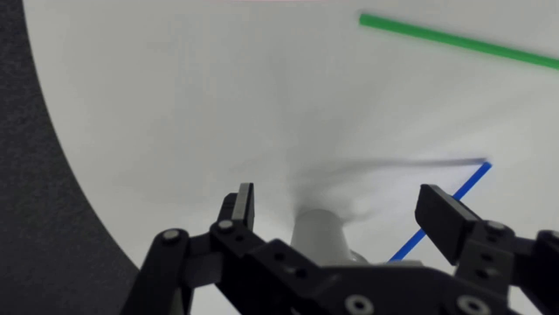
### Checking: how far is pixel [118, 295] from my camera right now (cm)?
201.0 cm.

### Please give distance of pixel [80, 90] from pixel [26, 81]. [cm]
About 118.2 cm, straight-line.

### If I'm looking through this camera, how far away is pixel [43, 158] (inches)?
Estimated at 55.1 in.

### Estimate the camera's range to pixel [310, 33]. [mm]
The depth is 273 mm.

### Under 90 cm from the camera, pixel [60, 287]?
No.

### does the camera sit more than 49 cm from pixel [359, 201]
No.

